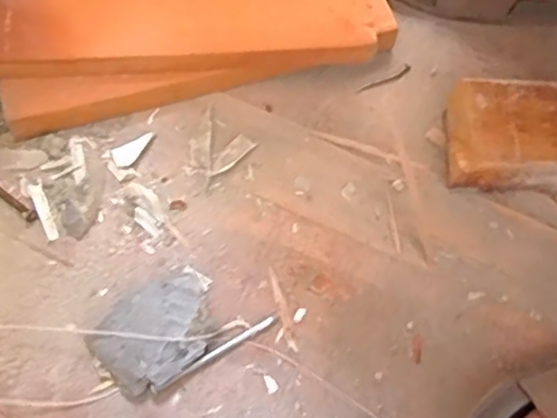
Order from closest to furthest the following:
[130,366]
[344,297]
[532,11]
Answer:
[130,366] → [344,297] → [532,11]

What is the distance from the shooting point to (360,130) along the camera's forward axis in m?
0.381

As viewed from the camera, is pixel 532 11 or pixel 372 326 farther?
pixel 532 11

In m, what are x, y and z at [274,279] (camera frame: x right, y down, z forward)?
(-0.002, 0.037, 0.348)

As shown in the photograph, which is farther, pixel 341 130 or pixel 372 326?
pixel 341 130

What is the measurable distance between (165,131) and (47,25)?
8.5 centimetres

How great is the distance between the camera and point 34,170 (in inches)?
14.14

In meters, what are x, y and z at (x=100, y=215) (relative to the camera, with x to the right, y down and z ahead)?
(-0.097, 0.004, 0.354)

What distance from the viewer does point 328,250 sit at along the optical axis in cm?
35.6

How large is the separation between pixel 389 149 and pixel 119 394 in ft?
0.647

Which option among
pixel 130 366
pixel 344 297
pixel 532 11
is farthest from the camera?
pixel 532 11

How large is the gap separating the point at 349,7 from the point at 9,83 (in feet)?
0.634

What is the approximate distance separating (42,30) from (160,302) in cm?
16.3

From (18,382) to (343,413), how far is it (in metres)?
0.161

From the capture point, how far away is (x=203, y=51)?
13.98 inches

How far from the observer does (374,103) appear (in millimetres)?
389

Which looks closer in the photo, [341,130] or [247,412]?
[247,412]

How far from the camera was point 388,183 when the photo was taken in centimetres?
36.9

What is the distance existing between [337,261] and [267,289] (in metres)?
0.041

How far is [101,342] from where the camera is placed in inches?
12.42

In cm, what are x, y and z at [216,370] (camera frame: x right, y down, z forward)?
(-3.1, 8.1, 33.0)

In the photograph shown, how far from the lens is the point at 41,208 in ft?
1.156

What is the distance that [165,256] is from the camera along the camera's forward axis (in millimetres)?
348
